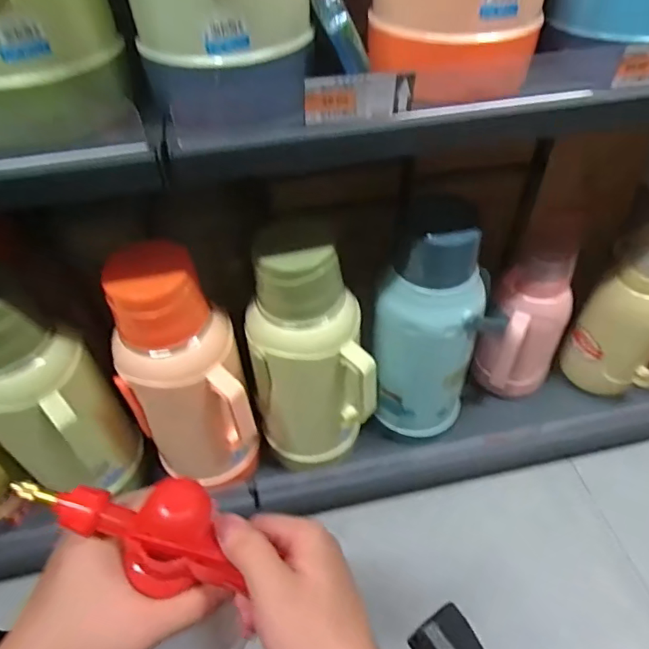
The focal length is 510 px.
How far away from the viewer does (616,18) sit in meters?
0.47

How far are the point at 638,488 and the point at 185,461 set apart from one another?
785 mm

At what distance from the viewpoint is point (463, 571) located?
0.81m

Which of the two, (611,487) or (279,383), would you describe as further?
(611,487)

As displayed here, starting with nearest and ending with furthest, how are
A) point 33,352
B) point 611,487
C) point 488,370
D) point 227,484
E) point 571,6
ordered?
1. point 571,6
2. point 33,352
3. point 227,484
4. point 488,370
5. point 611,487

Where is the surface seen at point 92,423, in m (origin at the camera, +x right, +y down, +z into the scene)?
(-0.268, 0.114, 0.592)

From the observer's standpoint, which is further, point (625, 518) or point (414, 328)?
point (625, 518)

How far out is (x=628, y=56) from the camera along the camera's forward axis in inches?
17.55

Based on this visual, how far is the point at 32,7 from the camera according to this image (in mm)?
354

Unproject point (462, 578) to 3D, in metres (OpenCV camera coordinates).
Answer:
(0.214, 0.394, 0.798)

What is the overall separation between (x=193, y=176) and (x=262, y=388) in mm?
283

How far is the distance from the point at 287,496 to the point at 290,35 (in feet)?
2.08

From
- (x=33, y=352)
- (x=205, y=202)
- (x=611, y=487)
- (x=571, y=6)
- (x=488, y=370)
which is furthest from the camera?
(x=611, y=487)

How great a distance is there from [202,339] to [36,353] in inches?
7.28

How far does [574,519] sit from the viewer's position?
87.8 centimetres

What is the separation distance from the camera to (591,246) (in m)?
0.86

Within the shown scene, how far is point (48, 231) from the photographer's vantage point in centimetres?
63.4

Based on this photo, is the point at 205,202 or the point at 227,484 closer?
the point at 205,202

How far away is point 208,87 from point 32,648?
1.331ft

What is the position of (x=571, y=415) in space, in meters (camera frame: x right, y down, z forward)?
(0.415, 0.153, 0.861)

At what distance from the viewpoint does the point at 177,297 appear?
21.53 inches

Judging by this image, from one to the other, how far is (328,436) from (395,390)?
0.388ft

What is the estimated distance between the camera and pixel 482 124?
686 millimetres
